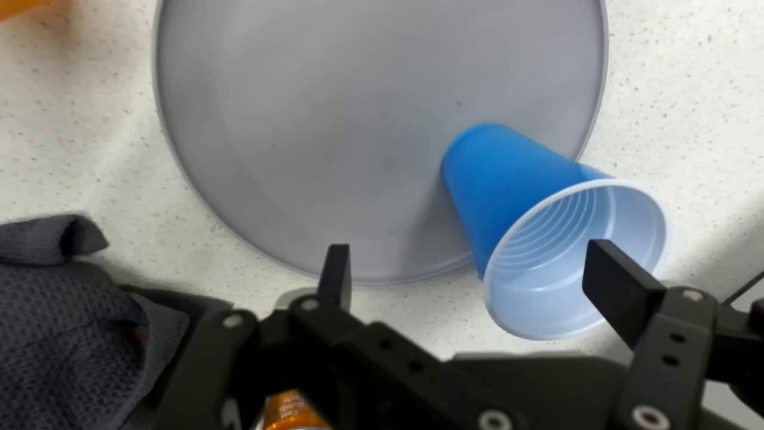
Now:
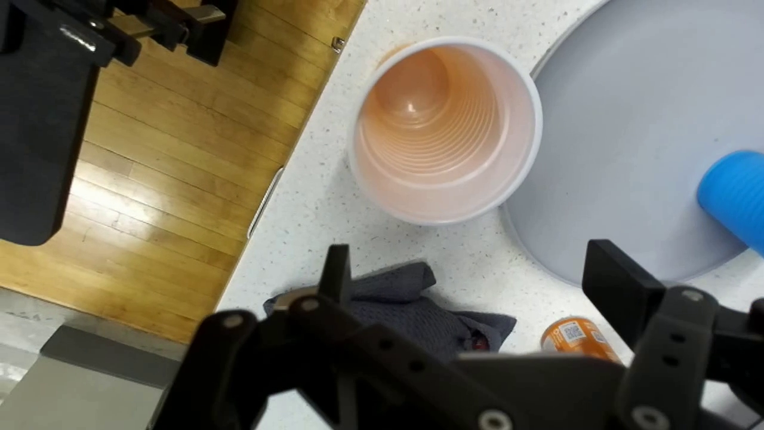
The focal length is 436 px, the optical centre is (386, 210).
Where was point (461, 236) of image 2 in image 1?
[135, 186]
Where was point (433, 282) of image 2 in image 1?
[103, 244]
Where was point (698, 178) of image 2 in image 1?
[441, 150]
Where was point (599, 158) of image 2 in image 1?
[310, 103]
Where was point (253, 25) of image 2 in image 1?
out of view
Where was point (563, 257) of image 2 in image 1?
[278, 231]
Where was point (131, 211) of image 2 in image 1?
out of view
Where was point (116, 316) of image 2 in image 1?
out of view
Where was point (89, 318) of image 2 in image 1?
out of view
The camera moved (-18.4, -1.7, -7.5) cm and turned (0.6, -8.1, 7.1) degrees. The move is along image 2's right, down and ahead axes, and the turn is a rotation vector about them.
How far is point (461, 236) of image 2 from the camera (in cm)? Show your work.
In image 1: (135, 186)
Lens distortion: small
Corrected for the turn = (135, 186) rotated by (-0.6, 8.1, -7.1) degrees = (211, 217)
Disparity in x = 211 - 461 = -250 px
Pixels from centre = 211 - 386 = -175 px
Depth = (focal length * move right - pixels from centre * move ahead) / disparity = (436 * (-18.4) - (-175) * (-7.5)) / (-250) = (-8022.4 - 1312.5) / (-250) = -9334.9 / (-250) = 37.3 cm
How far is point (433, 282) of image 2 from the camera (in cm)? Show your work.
In image 1: (103, 244)
Lens distortion: small
Corrected for the turn = (103, 244) rotated by (-0.6, 8.1, -7.1) degrees = (189, 274)
Disparity in x = 189 - 433 = -244 px
Pixels from centre = 189 - 386 = -197 px
Depth = (focal length * move right - pixels from centre * move ahead) / disparity = (436 * (-18.4) - (-197) * (-7.5)) / (-244) = (-8022.4 - 1477.5) / (-244) = -9499.9 / (-244) = 38.9 cm
